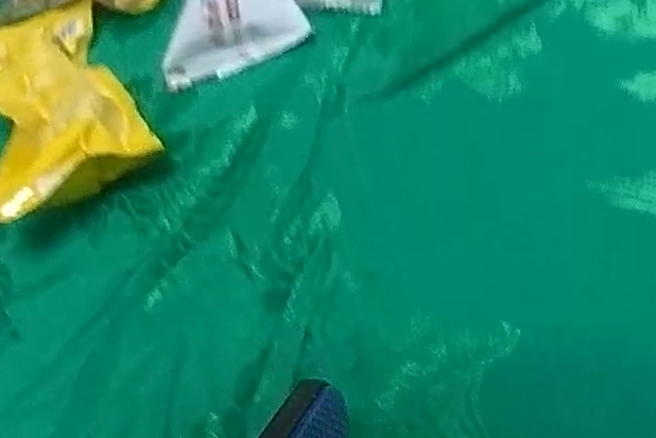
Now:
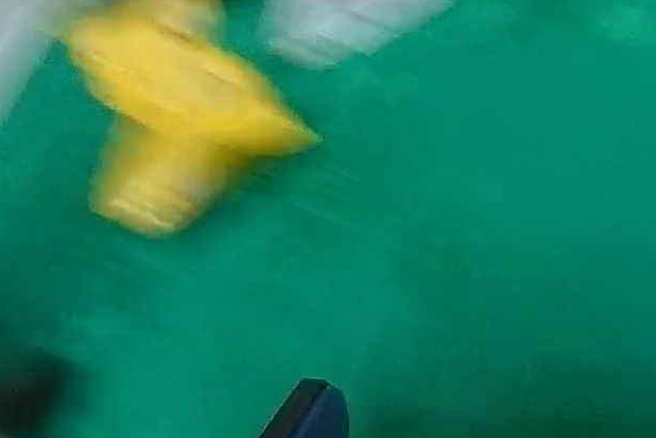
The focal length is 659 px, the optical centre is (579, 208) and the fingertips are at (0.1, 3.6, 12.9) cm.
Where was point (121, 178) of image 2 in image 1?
[9, 187]
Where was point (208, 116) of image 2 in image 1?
[93, 134]
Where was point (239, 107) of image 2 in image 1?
[124, 129]
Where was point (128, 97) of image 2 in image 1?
[20, 107]
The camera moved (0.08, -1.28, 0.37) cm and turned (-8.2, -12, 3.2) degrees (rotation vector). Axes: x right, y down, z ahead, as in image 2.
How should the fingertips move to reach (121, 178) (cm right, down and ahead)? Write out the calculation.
Same point in image 1: (9, 187)
Lens distortion: too large to triangulate
Depth by eye ≈ 17.0 cm
Right of the camera ≈ -14.4 cm
Down from the camera ≈ -1.0 cm
Offset = (right, down, depth) - fingertips = (-14.4, -1.0, 17.0) - (0.1, 3.6, 12.9) = (-14.5, -4.6, 4.1) cm
Would the fingertips close on that exact spot? no
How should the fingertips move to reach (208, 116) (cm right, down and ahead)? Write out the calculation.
Same point in image 1: (93, 134)
Lens distortion: too large to triangulate
Depth by eye ≈ 18.9 cm
Right of the camera ≈ -12.1 cm
Down from the camera ≈ -3.0 cm
Offset = (right, down, depth) - fingertips = (-12.1, -3.0, 18.9) - (0.1, 3.6, 12.9) = (-12.2, -6.6, 6.0) cm
Would the fingertips close on that exact spot? no
